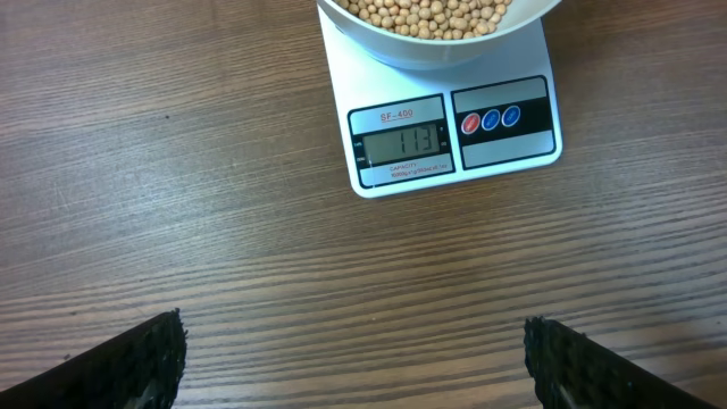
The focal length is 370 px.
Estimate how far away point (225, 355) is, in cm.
27.2
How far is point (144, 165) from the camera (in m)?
0.278
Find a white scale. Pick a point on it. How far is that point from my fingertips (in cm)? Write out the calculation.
Where the fingertips would meet: pixel (361, 336), depth ~ 9.5 cm
White scale: pixel (458, 124), depth ~ 25.6 cm
Forward = object depth - fingertip depth = 25.6 - 9.5 = 16.1 cm
Right of the fingertips ~ 6.6 cm
Down from the fingertips ~ -9.0 cm
Straight-line distance = sqrt(forward**2 + right**2 + down**2) = sqrt(16.1**2 + 6.6**2 + (-9.0)**2) = 19.6 cm
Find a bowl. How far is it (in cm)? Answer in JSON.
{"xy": [410, 52], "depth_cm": 19.1}
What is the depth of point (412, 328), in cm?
27.1
